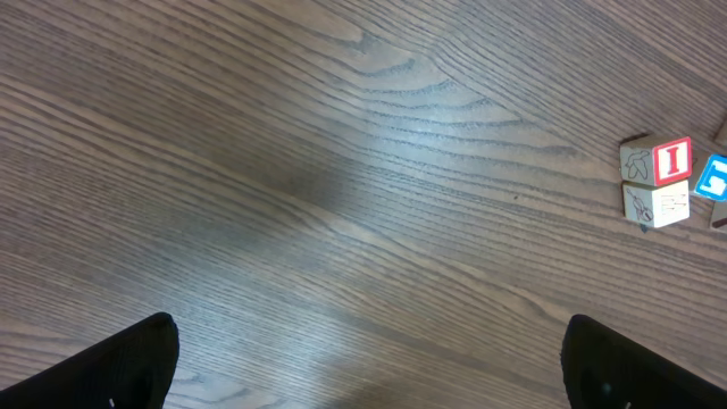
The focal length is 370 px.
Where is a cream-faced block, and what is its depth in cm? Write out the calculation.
Position in the image: (654, 205)
Opposite edges: (655, 188), (656, 228)
Size in pixels = √((656 − 655)² + (228 − 188)²) = 40 px
Physical size ≈ 3.1 cm
Distance = focal length × physical size ÷ size in pixels = 370 × 3.1 ÷ 40 = 28.7 cm
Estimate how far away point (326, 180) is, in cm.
26.6
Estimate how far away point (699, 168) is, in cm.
27.5
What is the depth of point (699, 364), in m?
0.358
